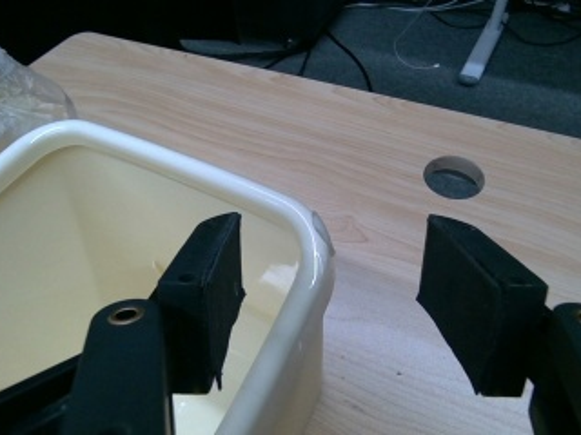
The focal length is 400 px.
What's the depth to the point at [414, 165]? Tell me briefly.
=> Looks like 347 mm.
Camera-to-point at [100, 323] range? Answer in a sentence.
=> That's 65 mm.
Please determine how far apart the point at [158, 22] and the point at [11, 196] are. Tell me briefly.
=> Estimated: 1400 mm.
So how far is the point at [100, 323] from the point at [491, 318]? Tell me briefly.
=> Close to 68 mm.
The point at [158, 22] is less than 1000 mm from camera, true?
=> no
